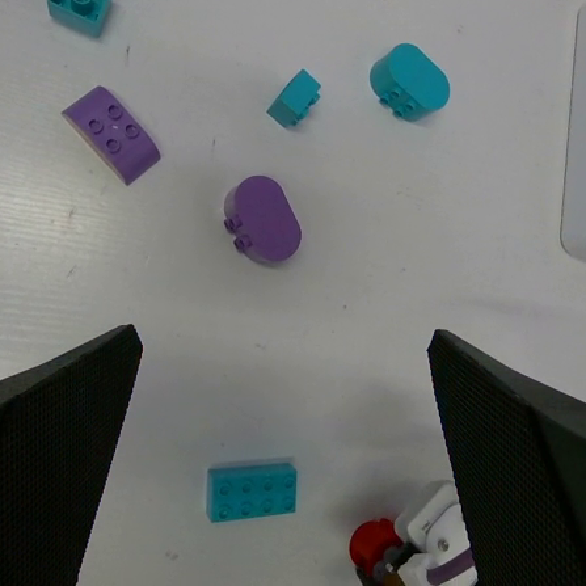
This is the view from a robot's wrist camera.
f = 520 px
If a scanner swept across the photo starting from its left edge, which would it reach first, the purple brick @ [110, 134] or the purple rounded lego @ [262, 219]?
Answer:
the purple brick
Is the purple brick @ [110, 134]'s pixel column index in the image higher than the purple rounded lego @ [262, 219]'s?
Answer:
no
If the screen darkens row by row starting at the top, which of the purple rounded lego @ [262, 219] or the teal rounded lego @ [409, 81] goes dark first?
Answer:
the teal rounded lego
